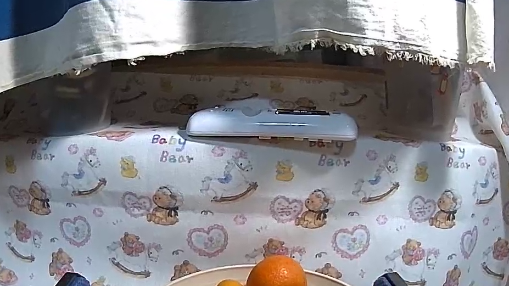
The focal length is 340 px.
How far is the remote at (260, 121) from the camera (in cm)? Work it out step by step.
True size ≈ 13.7 cm
Edges: (188, 119), (356, 125)
Size in the image = sqrt((356 - 188)^2 + (125 - 119)^2) = 168 px
Distance from the camera = focal length * true size / size in the image = 340 * 13.7 / 168 = 27.7 cm
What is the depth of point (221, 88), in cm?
38.9
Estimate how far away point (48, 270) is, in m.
0.303
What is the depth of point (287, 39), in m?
0.222
